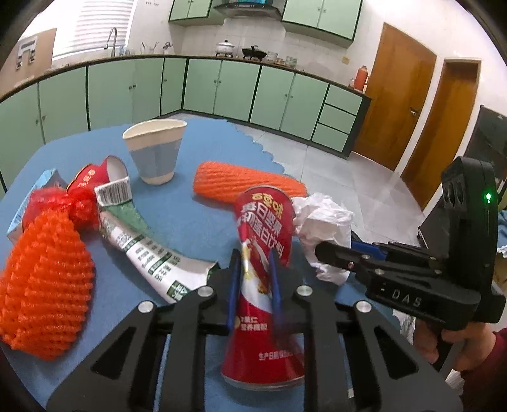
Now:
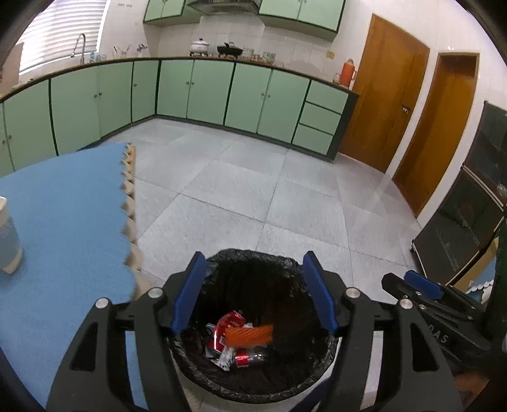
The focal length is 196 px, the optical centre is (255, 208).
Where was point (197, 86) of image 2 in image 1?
[224, 85]
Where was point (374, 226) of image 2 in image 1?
[385, 214]
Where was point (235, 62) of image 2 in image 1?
[261, 64]
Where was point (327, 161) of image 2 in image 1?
[342, 158]
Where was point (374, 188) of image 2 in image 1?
[384, 183]
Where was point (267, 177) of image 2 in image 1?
[293, 168]
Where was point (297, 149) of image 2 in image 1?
[316, 146]
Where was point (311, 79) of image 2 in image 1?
[329, 83]
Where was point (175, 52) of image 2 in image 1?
[200, 51]
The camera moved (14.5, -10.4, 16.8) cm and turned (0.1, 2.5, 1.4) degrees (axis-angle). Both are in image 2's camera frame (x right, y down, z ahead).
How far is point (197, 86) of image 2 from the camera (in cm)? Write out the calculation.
Same point in image 1: (224, 85)
Lens distortion: too large to triangulate
Depth ≈ 169.7 cm
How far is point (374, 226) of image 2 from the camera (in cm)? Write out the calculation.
Same point in image 1: (385, 214)
Lens distortion: too large to triangulate
Depth ≈ 121.2 cm
